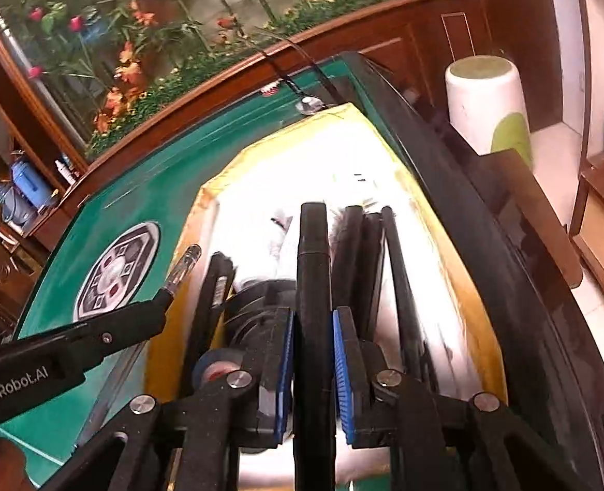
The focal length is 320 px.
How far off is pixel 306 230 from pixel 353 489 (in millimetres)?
132

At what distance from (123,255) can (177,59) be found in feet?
3.78

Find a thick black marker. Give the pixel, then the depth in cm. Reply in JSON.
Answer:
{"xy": [313, 350], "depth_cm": 11.0}

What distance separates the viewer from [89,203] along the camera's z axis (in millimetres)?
753

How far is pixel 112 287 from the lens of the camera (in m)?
0.36

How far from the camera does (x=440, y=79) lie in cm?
115.1

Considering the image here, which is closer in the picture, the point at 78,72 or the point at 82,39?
the point at 82,39

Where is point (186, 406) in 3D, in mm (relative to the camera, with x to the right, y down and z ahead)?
(-31, 43, 72)

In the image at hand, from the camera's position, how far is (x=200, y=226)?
0.987ft

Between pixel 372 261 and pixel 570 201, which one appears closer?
pixel 372 261

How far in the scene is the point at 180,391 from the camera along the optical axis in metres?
0.19

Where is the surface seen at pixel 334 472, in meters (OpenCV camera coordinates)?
(0.010, 0.074, 0.084)

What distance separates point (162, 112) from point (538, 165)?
165.0cm

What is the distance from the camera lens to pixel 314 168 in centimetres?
27.3

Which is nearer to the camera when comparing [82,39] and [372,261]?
[372,261]

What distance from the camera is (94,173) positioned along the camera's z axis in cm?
137.1

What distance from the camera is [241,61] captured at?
113.7cm

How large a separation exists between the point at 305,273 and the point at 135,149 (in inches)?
59.11
